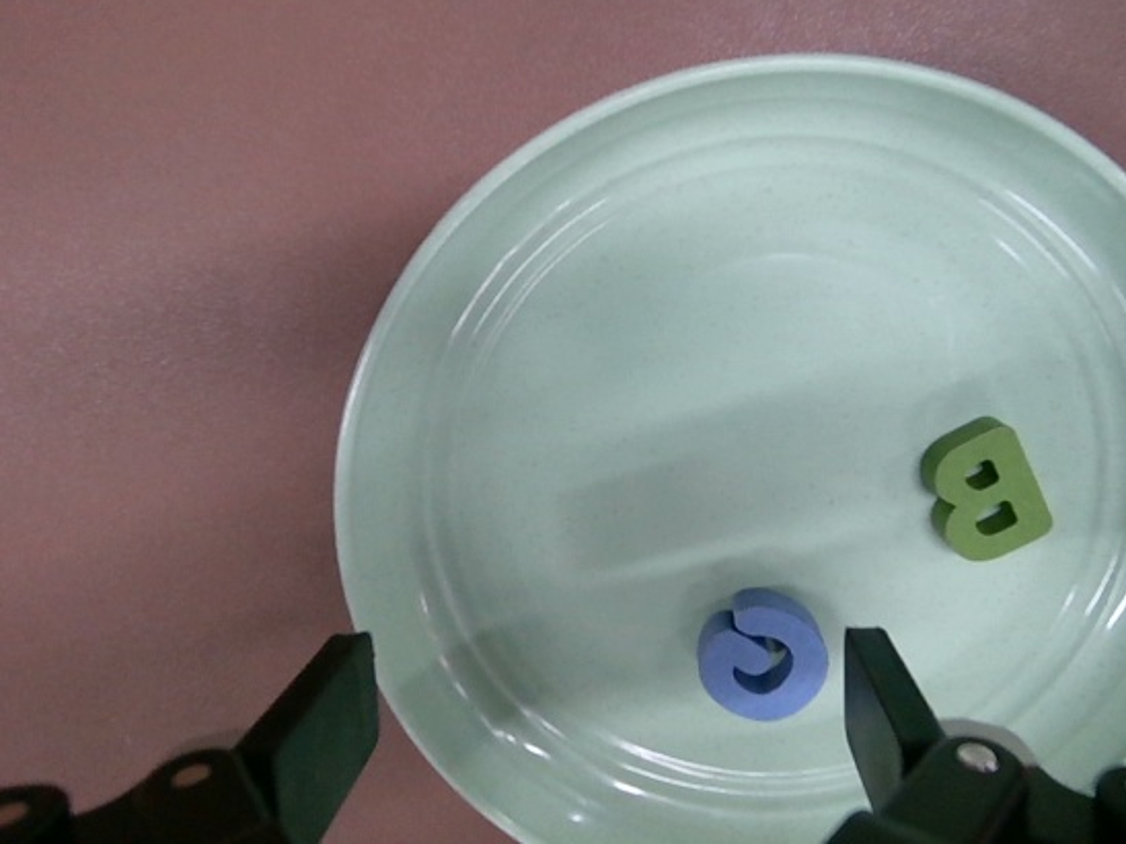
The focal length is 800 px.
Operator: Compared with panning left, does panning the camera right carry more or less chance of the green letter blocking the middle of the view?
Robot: more
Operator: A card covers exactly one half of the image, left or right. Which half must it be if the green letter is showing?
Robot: left
